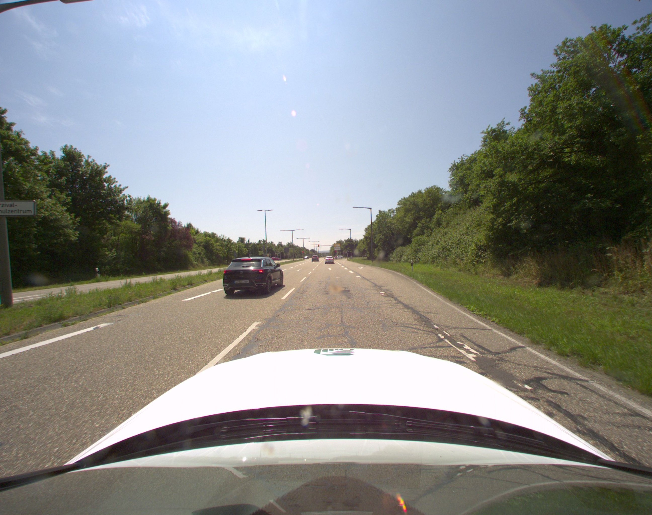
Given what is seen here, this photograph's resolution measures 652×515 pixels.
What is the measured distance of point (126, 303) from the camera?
807cm

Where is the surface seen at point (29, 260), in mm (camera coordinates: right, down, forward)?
(-24299, 366, 19679)

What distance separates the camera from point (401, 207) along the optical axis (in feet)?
162

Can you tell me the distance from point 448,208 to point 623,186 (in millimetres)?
26221

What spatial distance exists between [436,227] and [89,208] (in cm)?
4182

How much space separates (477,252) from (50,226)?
36.4 m

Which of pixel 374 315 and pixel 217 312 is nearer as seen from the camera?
pixel 374 315

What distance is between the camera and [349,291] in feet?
34.0

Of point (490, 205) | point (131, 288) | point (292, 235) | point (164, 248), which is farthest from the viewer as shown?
point (292, 235)

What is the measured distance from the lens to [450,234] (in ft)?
79.3

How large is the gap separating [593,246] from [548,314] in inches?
274

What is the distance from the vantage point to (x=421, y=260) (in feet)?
94.1

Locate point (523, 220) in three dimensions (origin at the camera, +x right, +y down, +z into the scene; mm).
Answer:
(9323, -1709, 11761)

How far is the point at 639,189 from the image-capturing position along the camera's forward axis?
9.90 meters

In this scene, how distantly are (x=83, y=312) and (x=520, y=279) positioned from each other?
16.8 m

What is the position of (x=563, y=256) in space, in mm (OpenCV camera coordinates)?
(9620, 1, 10055)

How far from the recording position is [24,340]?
184 inches

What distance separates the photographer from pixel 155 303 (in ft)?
27.7

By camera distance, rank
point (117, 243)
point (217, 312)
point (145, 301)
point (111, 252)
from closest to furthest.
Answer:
point (217, 312) < point (145, 301) < point (111, 252) < point (117, 243)

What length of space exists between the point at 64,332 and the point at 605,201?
16.8m

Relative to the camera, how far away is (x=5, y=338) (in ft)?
15.3

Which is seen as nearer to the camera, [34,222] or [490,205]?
[490,205]

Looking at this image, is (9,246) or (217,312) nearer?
(217,312)
